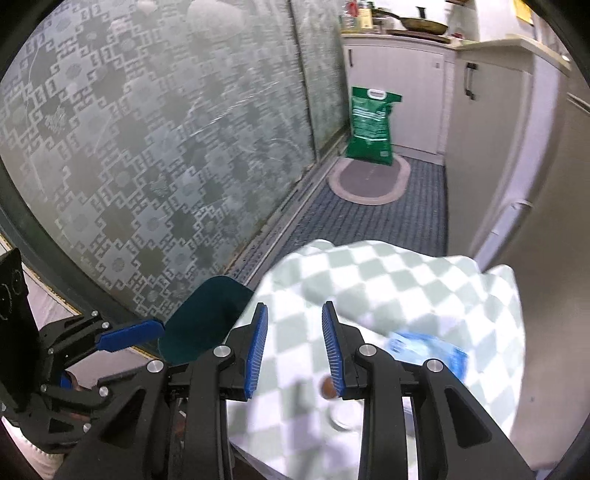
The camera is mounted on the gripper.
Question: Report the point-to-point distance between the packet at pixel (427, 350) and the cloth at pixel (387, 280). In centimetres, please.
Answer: 8.3

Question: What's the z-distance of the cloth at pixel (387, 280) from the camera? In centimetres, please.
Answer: 20.6

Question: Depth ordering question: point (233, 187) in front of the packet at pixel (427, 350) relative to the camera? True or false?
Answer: False

